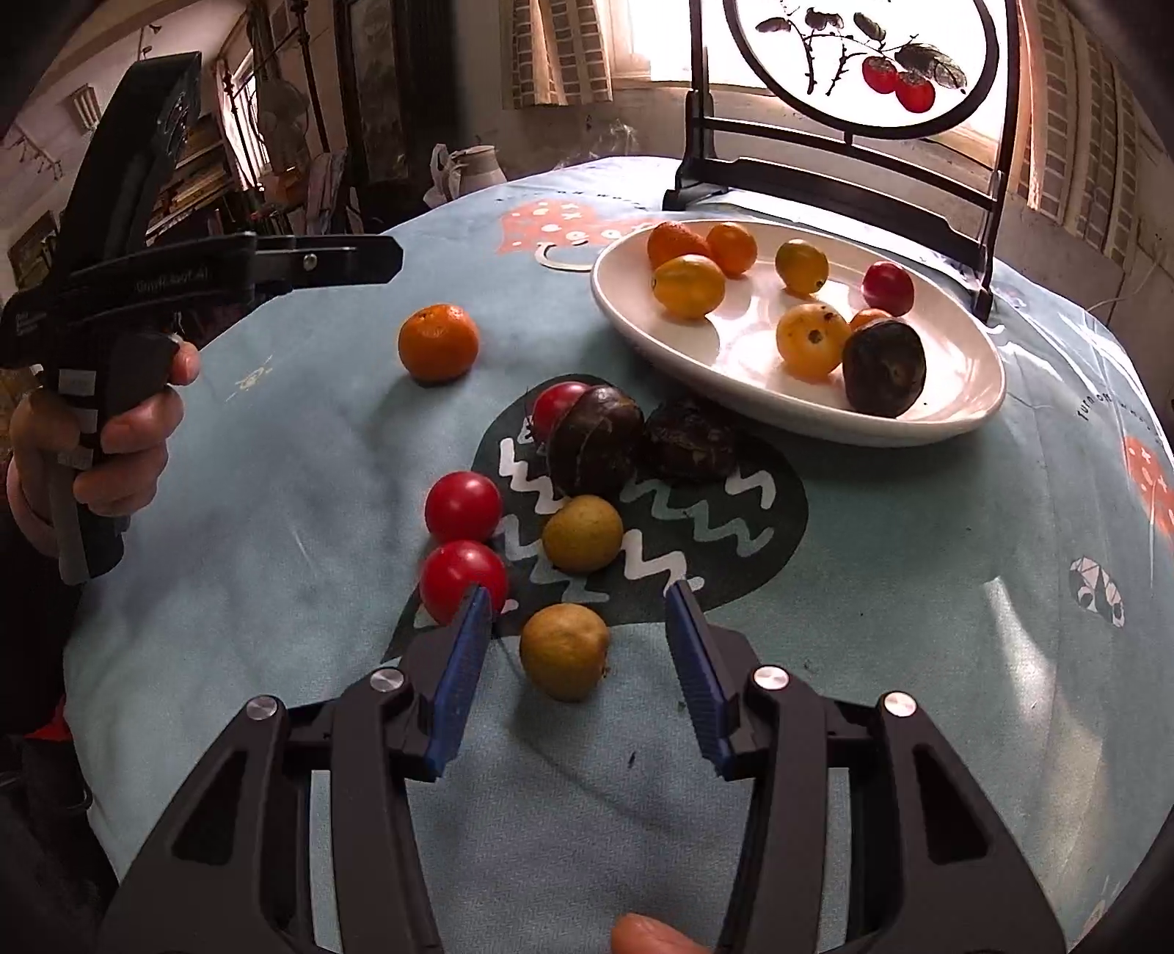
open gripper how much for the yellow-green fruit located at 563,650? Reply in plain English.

Around 25 mm, I'd say.

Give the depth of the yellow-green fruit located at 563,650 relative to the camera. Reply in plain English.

Approximately 119 mm.

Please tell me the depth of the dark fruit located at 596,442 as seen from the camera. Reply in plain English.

Roughly 156 mm.

